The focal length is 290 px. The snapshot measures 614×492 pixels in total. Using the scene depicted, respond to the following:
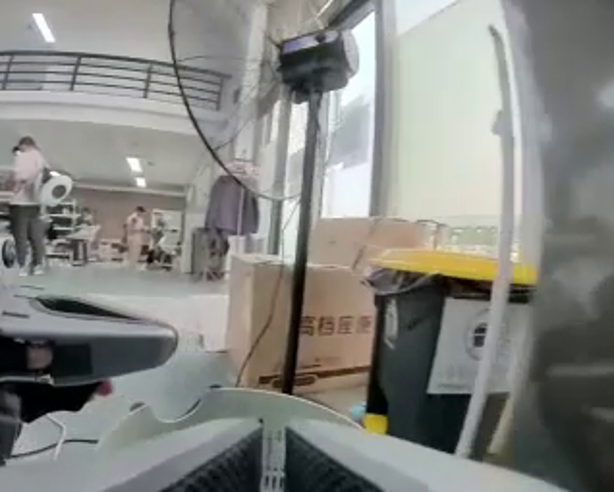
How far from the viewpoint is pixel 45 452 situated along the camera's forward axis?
41.0cm

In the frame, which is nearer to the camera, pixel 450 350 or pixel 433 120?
pixel 450 350

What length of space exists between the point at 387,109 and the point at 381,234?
105.0 centimetres

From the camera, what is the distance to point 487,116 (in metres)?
1.168

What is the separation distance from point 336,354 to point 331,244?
0.482 metres

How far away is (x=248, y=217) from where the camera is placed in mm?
3370

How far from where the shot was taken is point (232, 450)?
7.7 cm

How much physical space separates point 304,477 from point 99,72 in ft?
18.875

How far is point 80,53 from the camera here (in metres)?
3.508

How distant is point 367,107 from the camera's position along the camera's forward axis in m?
1.950

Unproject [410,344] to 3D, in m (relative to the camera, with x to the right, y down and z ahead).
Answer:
(0.243, 0.224, 0.640)

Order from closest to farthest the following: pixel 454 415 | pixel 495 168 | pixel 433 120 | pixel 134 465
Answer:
pixel 134 465
pixel 454 415
pixel 495 168
pixel 433 120

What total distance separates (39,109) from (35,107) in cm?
8.3

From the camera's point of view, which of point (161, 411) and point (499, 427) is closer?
point (499, 427)

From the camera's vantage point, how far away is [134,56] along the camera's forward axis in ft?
12.934

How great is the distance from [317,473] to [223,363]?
1235mm

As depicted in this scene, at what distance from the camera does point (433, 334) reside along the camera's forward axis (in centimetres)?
58.2

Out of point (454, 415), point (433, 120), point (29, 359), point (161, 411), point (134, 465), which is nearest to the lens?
point (134, 465)

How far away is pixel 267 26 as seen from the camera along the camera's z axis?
407.0cm

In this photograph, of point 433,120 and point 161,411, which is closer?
point 161,411

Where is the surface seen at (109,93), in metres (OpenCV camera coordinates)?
(-3.089, -2.547, 3.815)

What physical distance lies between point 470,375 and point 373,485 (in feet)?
2.176

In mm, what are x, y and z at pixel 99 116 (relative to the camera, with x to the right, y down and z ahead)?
(-3214, -2145, 3782)
